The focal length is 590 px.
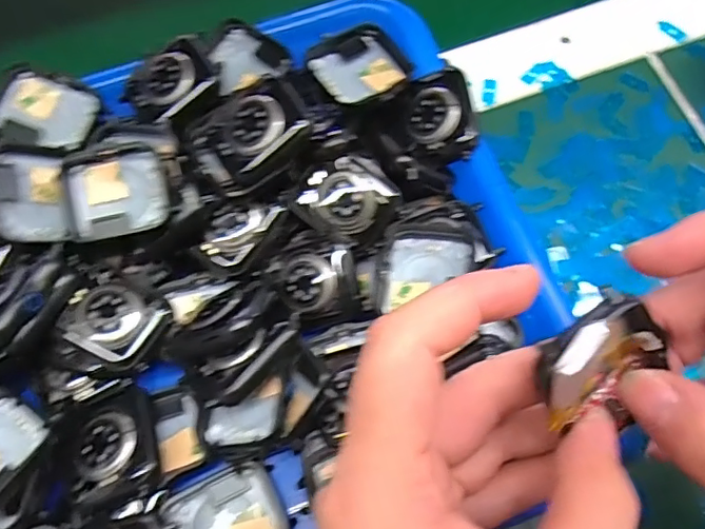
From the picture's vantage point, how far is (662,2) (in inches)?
12.80

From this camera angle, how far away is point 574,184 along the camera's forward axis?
0.29 meters

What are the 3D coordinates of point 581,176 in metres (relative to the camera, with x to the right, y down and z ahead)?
(0.113, -0.043, 0.288)

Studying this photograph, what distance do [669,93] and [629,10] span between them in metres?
0.06

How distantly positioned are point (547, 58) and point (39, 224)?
0.26m

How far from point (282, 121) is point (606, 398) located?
15.7 centimetres

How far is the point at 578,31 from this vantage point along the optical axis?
31.9 cm

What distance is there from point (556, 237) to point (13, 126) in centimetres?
25.2

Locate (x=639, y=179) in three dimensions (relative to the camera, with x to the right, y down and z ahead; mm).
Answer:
(140, -41, 286)

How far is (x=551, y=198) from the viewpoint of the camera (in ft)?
0.94

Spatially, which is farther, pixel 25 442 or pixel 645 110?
pixel 645 110

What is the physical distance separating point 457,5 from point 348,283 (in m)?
1.95

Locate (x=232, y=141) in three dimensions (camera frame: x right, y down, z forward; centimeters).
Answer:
(-4.9, -5.0, 24.5)

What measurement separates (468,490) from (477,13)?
2.00 meters

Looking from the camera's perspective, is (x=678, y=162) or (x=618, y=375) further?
(x=678, y=162)

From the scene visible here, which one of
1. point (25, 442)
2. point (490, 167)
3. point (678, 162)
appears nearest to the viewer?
point (25, 442)

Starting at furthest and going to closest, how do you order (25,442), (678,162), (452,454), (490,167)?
(678,162) → (490,167) → (25,442) → (452,454)

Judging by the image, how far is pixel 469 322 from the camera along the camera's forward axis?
5.65 inches

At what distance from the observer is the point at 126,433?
0.23 m

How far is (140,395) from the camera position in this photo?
0.772 feet

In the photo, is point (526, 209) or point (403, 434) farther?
point (526, 209)

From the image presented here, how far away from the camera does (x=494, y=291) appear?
14.7 centimetres

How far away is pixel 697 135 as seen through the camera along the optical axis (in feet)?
0.96
